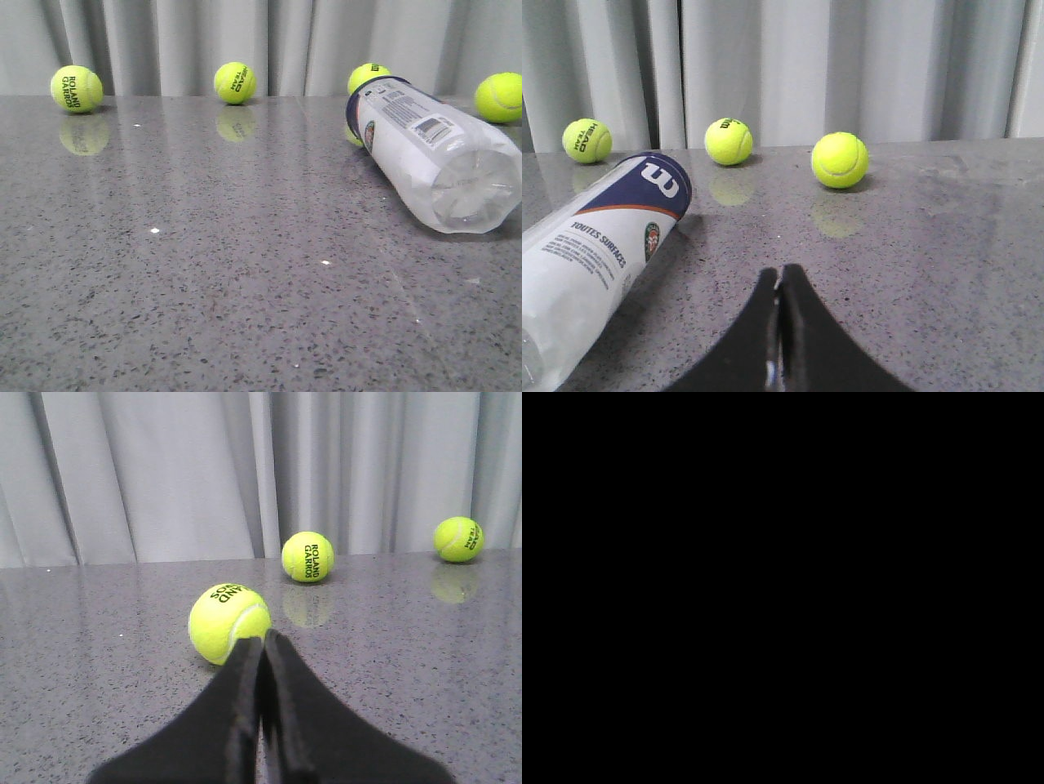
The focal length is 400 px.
Is it pixel 22,685 or the HEAD ball @ 459,539 that's farther from the camera? Use a full sentence.
Depth comparison of pixel 22,685 and the HEAD ball @ 459,539: the farther is the HEAD ball @ 459,539.
Who's closer to the camera, pixel 75,526 or the tennis ball @ 229,622? Use a full sentence.
Weighing pixel 75,526 against the tennis ball @ 229,622 for camera distance, the nearer is the tennis ball @ 229,622.
camera to pixel 367,727 distance pls
Measure in mm. No need to be exact. Use a full sentence.
Measured from the camera, pixel 367,727 is 70 millimetres away.
Checking: how far is pixel 288,620 from my camera right now? Measure in mm. No need to be exact. Use a full sentence.
Looking through the camera, pixel 288,620 is about 423 millimetres away.
Figure out whether pixel 140,418 or pixel 385,649 is nearer the camera. Use a full sentence.
In this photo, of pixel 385,649 and pixel 140,418, the one closer to the camera is pixel 385,649.
At what distance from the camera does pixel 325,546 appear? Measure in mm. No need to be exact. Use a full sentence.
Pixel 325,546 appears at a camera distance of 512 millimetres.
Please give distance of pixel 367,727 from the tennis ball @ 229,622. Measure in mm. No need to be exact. Use a full sentence.
A string stretched from pixel 367,727 to the tennis ball @ 229,622 would measure 239 millimetres.
